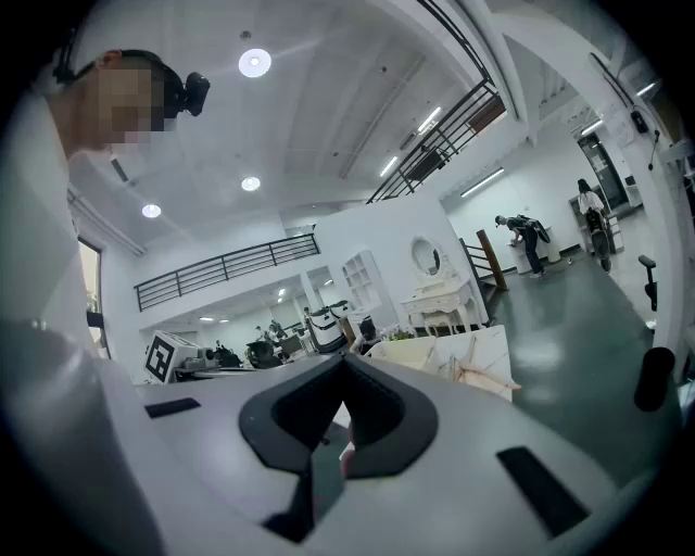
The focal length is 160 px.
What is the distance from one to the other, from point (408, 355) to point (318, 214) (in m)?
6.499

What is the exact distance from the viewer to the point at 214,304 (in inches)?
155.23

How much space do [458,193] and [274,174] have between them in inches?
227.63

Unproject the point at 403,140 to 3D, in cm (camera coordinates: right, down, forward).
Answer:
(230.5, -542.9, 528.5)

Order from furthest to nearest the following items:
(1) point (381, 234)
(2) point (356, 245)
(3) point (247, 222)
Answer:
(3) point (247, 222) → (2) point (356, 245) → (1) point (381, 234)

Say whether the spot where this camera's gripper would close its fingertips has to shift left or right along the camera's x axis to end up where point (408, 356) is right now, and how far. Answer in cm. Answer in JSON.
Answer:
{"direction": "right", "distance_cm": 34.2}

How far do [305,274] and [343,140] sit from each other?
191.74 inches

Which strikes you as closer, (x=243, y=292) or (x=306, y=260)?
(x=243, y=292)

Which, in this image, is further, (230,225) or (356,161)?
(356,161)

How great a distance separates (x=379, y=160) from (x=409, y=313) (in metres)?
6.672

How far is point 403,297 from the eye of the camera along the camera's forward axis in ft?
9.712

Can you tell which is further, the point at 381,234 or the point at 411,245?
the point at 381,234

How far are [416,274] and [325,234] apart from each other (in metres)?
3.195

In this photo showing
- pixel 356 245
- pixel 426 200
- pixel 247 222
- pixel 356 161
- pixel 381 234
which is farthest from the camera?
pixel 356 161

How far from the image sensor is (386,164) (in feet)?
21.087

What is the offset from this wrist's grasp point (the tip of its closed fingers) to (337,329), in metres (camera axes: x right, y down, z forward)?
(-0.229, 1.368, 4.027)

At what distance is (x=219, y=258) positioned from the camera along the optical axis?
4.202 m

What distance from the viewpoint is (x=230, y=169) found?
3.795 m

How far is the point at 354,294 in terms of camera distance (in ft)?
13.268

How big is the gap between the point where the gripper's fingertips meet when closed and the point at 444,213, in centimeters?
245.5

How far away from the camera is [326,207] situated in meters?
6.570

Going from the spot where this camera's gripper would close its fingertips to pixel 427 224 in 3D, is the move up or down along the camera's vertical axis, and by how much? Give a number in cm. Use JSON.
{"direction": "up", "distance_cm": 79.6}

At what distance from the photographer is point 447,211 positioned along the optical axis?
12.935 ft

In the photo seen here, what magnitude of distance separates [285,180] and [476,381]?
272.90 inches

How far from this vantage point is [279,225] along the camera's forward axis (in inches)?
212.09

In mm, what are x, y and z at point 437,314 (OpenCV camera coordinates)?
(1318, 569, 2159)

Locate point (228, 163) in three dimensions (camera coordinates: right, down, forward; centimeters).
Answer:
(-342.5, -326.1, 358.8)
